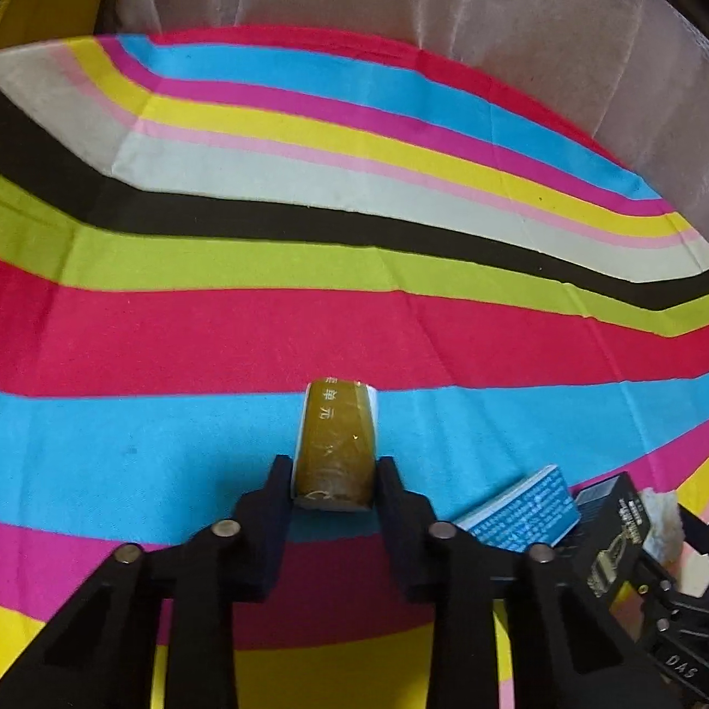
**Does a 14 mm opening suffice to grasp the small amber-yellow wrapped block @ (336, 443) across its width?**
nope

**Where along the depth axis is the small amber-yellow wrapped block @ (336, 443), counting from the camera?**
about 113 mm

